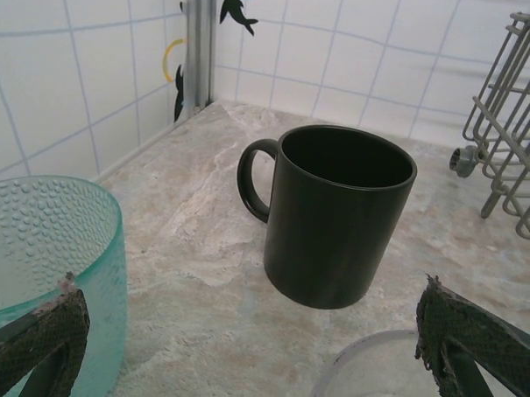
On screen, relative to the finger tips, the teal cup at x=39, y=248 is higher.
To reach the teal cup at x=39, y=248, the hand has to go left.
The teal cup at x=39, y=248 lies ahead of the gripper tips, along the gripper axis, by 0.068 m.
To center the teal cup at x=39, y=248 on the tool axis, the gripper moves 0.107 m left and 0.032 m down.
